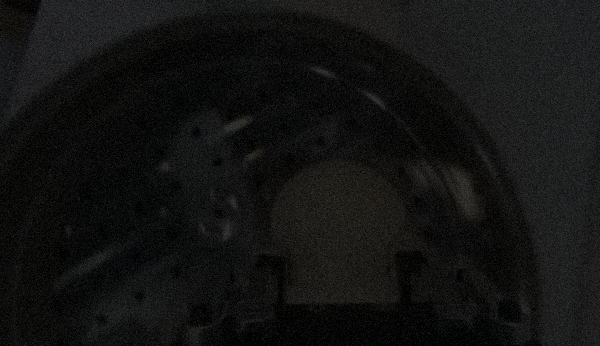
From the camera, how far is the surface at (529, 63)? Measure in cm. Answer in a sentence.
That's 48.8 centimeters.
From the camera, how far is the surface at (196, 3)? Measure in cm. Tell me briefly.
44.7 centimeters from the camera.
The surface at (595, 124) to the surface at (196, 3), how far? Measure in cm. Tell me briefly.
Roughly 43.4 centimeters.
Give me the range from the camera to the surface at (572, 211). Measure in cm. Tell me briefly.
Roughly 48.2 centimeters from the viewpoint.
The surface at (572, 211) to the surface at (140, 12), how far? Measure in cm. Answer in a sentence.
It's about 47.7 centimeters.
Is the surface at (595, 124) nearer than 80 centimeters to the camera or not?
yep
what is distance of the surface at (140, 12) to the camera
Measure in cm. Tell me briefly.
Somewhere near 44.1 centimeters.
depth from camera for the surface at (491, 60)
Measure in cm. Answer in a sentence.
It's about 48.1 centimeters away.
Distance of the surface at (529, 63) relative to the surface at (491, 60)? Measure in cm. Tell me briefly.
Straight line: 4.5 centimeters.
